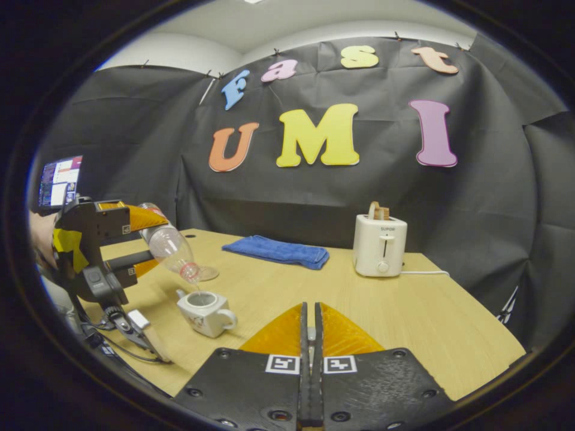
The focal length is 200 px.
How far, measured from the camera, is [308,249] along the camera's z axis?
629 mm

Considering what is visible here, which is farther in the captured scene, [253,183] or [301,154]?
[253,183]

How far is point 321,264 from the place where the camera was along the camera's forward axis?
50.9 cm

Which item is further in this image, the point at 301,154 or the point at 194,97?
the point at 194,97

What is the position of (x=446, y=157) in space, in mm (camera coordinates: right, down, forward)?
(498, -221, 423)

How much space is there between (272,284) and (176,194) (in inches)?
37.14

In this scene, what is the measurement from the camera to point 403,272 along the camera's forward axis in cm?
41.9

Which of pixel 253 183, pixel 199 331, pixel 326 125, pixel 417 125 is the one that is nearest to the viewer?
pixel 199 331

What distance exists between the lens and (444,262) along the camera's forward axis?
46.8cm

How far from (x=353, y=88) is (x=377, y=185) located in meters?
0.501

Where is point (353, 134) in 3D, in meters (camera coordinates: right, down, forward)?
(0.231, -0.340, 0.606)

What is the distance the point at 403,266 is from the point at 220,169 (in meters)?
0.926

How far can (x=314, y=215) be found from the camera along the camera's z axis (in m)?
0.704

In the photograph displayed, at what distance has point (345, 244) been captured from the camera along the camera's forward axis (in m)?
0.669

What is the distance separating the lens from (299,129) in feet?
2.376

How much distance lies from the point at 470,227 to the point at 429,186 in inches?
8.73

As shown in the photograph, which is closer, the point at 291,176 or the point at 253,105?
the point at 291,176

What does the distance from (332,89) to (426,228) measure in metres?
0.748

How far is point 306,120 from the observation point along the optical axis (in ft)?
2.312

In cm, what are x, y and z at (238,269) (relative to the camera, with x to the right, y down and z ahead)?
(-13.8, 16.4, 48.6)

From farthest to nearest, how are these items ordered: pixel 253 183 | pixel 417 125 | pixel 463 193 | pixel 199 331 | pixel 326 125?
pixel 253 183 → pixel 326 125 → pixel 417 125 → pixel 463 193 → pixel 199 331

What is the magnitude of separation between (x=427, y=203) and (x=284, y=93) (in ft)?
2.771

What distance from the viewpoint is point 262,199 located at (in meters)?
0.799
